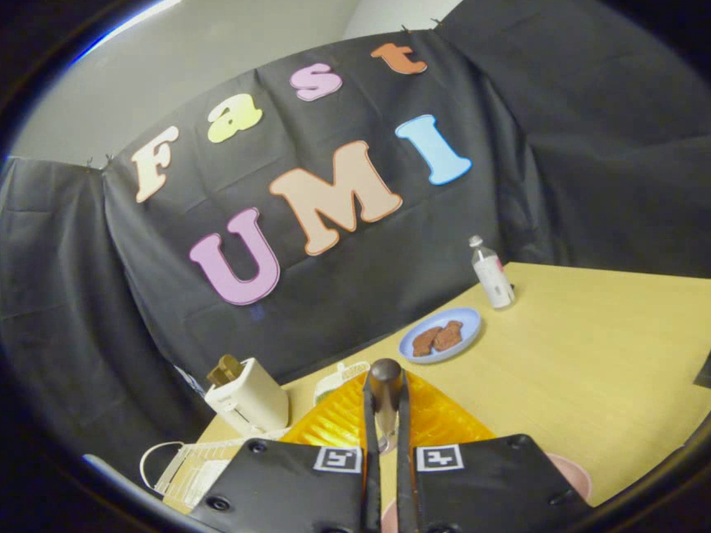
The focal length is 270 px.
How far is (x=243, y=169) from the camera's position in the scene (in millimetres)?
877

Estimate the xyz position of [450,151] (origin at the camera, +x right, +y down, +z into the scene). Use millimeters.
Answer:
(343, -499, 882)

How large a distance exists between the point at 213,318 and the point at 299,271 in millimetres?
396

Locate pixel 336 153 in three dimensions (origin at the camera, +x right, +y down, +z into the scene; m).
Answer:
(-0.077, -0.461, 0.885)

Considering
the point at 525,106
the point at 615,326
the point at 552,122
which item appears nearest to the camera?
the point at 615,326

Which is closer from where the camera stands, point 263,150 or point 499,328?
point 499,328

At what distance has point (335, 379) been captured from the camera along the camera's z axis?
0.641 m

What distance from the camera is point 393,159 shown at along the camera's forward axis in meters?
0.896

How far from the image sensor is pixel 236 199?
88.2 centimetres

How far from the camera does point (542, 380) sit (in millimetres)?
293

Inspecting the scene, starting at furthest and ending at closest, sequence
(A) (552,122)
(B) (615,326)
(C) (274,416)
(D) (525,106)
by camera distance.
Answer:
(D) (525,106) → (A) (552,122) → (C) (274,416) → (B) (615,326)

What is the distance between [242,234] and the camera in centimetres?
88.9

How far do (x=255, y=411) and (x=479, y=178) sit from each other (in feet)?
3.501

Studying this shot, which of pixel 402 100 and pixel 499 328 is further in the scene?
pixel 402 100

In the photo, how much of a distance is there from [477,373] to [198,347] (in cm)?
97.5

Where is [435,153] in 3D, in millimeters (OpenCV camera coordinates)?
(284, -484, 885)

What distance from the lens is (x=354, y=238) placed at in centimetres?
90.7

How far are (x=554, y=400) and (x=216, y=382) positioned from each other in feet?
2.157

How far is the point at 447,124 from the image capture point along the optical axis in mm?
875

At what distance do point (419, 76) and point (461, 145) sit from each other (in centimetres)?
44.6

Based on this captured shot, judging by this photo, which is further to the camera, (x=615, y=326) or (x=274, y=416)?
(x=274, y=416)

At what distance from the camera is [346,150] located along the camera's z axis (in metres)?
0.886

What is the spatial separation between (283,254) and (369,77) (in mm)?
906
